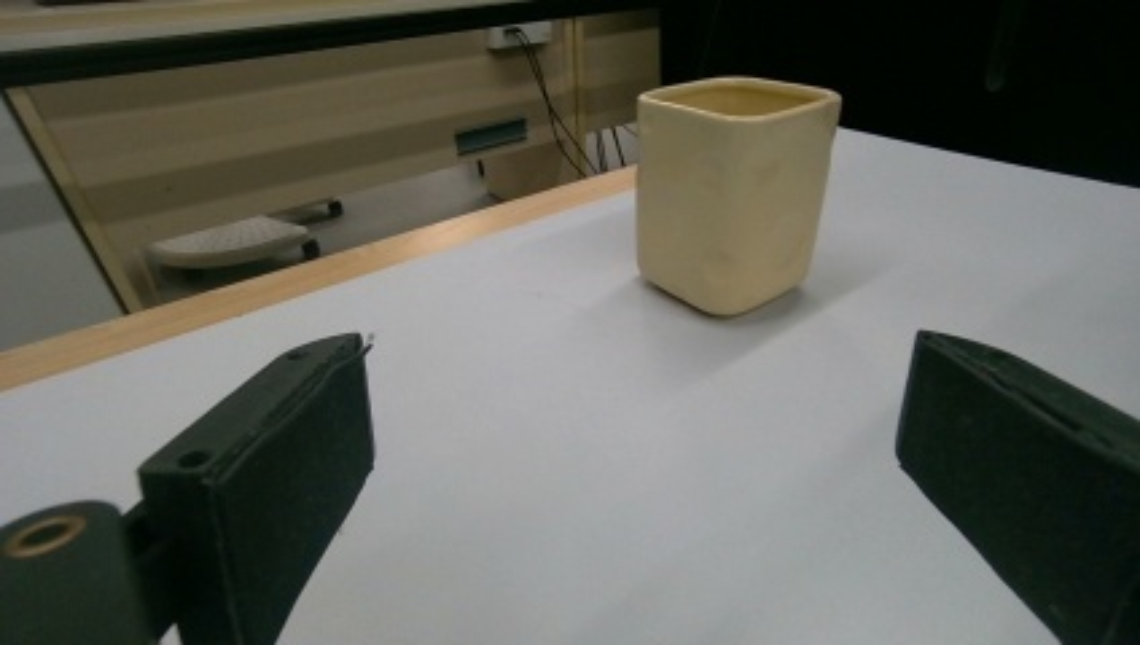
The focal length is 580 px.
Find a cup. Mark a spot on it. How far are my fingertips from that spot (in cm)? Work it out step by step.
Where the fingertips would meet: at (624, 356), depth ≈ 11.2 cm
Cup: at (732, 189), depth ≈ 27.2 cm
Forward = object depth - fingertip depth = 27.2 - 11.2 = 16.0 cm
Right of the fingertips ≈ 6.6 cm
Down from the fingertips ≈ -6.8 cm
Straight-line distance = sqrt(forward^2 + right^2 + down^2) = sqrt(16.0^2 + 6.6^2 + (-6.8)^2) = 18.6 cm
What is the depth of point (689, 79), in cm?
138.7
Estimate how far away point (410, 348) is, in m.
0.312
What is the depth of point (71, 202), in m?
1.090
